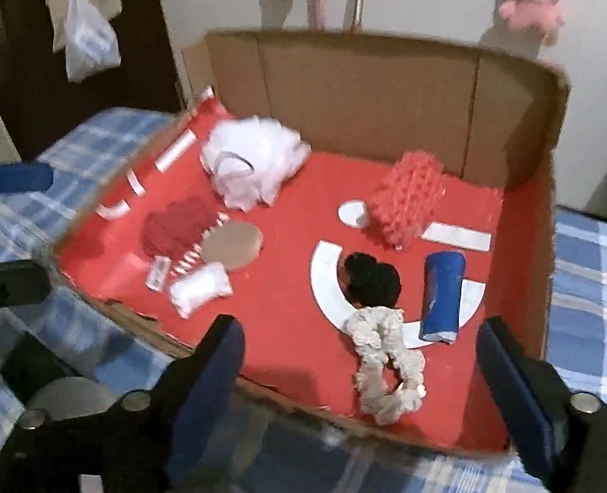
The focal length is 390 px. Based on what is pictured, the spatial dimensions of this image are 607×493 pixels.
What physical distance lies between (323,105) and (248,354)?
24.5 centimetres

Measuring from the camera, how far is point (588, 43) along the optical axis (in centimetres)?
76.1

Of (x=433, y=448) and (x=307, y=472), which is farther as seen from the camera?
(x=307, y=472)

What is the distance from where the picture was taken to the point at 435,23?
3.192 ft

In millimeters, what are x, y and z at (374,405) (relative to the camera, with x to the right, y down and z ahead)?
(39, 94, 214)

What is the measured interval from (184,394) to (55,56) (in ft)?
4.795

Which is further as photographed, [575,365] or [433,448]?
[575,365]

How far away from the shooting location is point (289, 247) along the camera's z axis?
13.04 inches

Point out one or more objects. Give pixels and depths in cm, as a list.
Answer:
- red bunny cloth (177,225): 33.0 cm
- beige scrunchie (384,361): 24.1 cm

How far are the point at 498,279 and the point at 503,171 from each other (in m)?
0.113

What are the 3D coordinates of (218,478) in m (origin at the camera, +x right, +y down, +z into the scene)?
(-0.058, 0.146, 0.213)

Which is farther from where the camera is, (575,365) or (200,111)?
(200,111)

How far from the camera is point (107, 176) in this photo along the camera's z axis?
0.456 meters

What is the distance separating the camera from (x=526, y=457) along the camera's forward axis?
67mm

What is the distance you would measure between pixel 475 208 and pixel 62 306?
395 mm

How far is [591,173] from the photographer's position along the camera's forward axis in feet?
3.379

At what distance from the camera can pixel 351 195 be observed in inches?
14.34

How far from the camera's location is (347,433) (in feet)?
0.724
